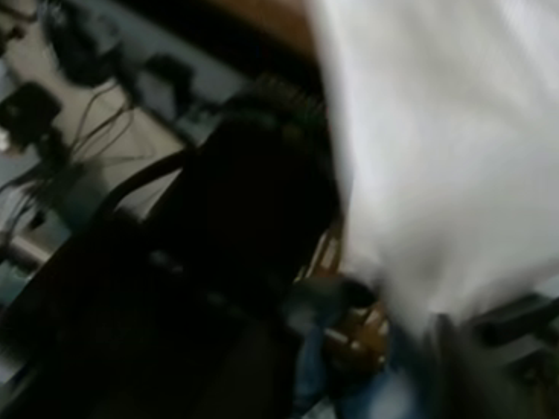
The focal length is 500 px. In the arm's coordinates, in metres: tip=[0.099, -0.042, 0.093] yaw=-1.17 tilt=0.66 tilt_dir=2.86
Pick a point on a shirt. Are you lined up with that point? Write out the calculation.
Shirt: pixel (553, 69)
Going straight down, the gripper lands at: (495, 39)
Offset right in the image ~ 0.019 m
Offset up in the image ~ -0.005 m
Image right, in the arm's axes = (cos(yaw), sin(yaw)) = (cos(-1.17), sin(-1.17)) = (0.390, -0.921)
Image up, in the arm's axes = (-sin(yaw), cos(yaw)) = (0.921, 0.390)
Move = offset right * image right + offset up * image up = 0.019 * (0.390, -0.921) + (-0.005) * (0.921, 0.390) = (0.003, -0.019) m
New position = tip + move = (0.099, -0.042) + (0.003, -0.019) = (0.102, -0.061) m
Distance to move = sqrt(0.003**2 + (-0.019)**2) = 0.019 m
Lined up (within 0.02 m)? 0.019 < 0.02, so yes
